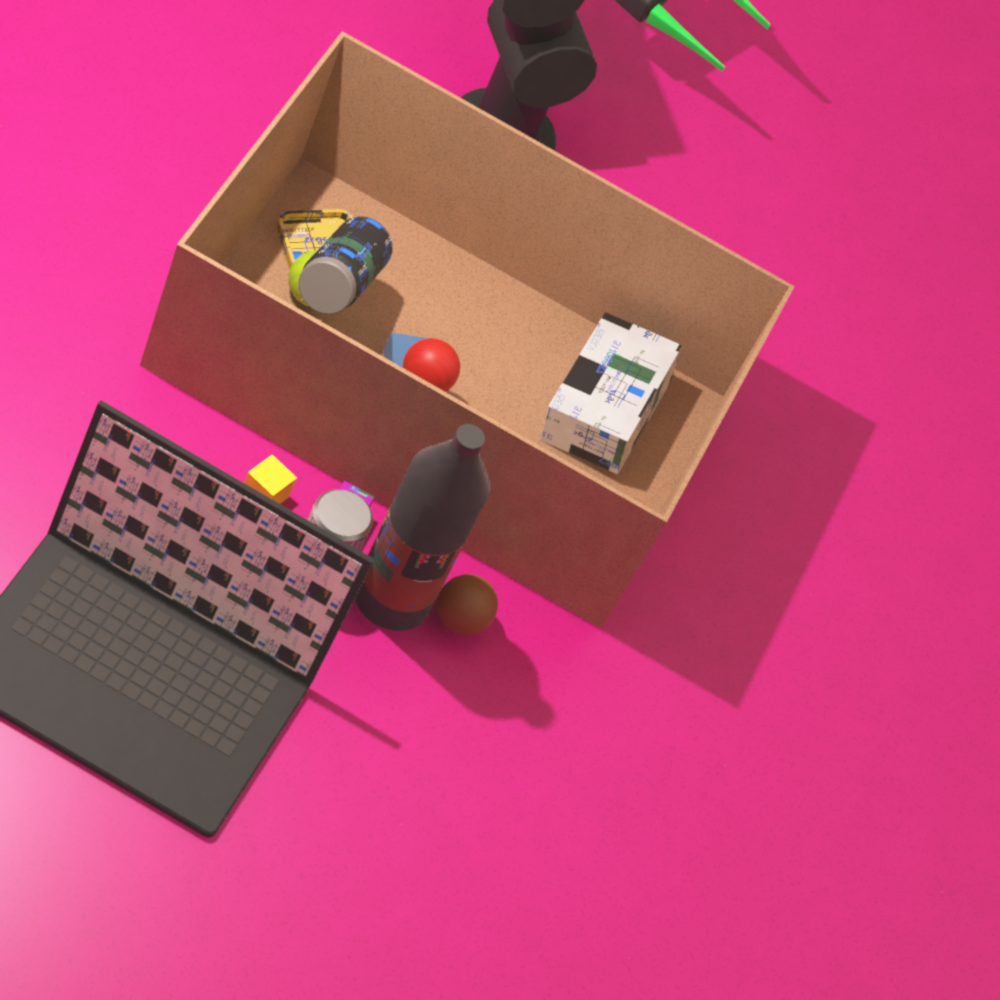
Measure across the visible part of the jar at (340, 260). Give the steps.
Physical span ≈ 6.7 cm
Opposite edges: (323, 245), (367, 285)
Span in pixels = √((367 − 323)² + (285 − 245)²) = 59 px
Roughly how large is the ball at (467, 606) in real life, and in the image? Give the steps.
Physical span ≈ 6.5 cm
Opposite edges: (467, 574), (467, 634)
Span in pixels = 634 − 574 = 60 px
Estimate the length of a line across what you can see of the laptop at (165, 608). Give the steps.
Physical span ≈ 32.9 cm
Opposite edges: (77, 761), (240, 481)
Span in pixels = √((240 − 77)² + (761 − 481)²) = 324 px
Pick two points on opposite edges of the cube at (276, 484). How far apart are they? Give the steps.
Physical span ≈ 4.7 cm
Opposite edges: (256, 466), (288, 495)
Span in pixels = √((288 − 256)² + (495 − 466)²) = 43 px
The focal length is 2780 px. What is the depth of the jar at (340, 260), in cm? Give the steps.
Distance from the camera = focal length × physical span ÷ span in pixels = 2780 × 6.7 ÷ 59 = 315.7 cm
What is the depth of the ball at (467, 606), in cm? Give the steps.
Distance from the camera = focal length × physical span ÷ span in pixels = 2780 × 6.5 ÷ 60 = 301.2 cm
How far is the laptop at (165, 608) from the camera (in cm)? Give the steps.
Distance from the camera = focal length × physical span ÷ span in pixels = 2780 × 32.9 ÷ 324 = 282.3 cm
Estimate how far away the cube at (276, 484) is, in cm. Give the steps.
Distance from the camera = focal length × physical span ÷ span in pixels = 2780 × 4.7 ÷ 43 = 303.9 cm
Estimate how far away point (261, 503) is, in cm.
283.3
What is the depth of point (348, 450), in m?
3.087
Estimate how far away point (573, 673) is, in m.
3.074
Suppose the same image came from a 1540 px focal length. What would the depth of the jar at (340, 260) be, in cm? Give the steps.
Distance from the camera = focal length × physical span ÷ span in pixels = 1540 × 6.7 ÷ 59 = 174.9 cm
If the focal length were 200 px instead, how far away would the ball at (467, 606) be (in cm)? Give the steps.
Distance from the camera = focal length × physical span ÷ span in pixels = 200 × 6.5 ÷ 60 = 21.7 cm
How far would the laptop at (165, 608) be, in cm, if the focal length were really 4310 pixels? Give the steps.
Distance from the camera = focal length × physical span ÷ span in pixels = 4310 × 32.9 ÷ 324 = 437.7 cm
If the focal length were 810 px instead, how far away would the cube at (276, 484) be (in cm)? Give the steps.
Distance from the camera = focal length × physical span ÷ span in pixels = 810 × 4.7 ÷ 43 = 88.5 cm
